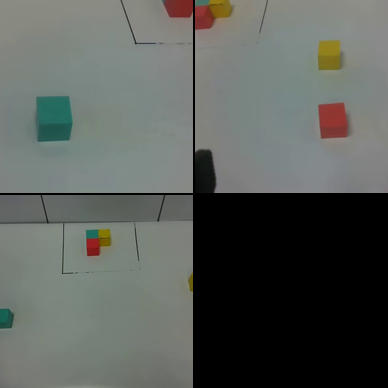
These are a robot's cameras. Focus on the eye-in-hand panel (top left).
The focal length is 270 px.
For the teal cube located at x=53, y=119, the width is two inches.
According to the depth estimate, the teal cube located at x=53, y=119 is thirteen inches from the camera.
